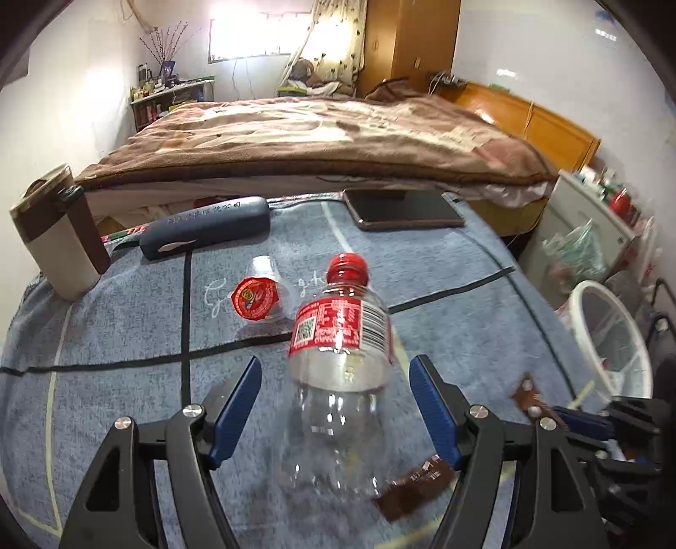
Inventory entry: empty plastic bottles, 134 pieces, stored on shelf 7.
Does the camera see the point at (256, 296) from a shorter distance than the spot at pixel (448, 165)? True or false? True
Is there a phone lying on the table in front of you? Yes, a dark phone is lying near the far edge of the table.
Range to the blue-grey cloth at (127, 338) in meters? 0.165
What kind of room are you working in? A bedroom
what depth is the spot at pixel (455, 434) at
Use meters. 0.066
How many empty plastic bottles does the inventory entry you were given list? 134 pieces
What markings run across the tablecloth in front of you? Black and pale crossing lines
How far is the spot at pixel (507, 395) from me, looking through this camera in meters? 0.160
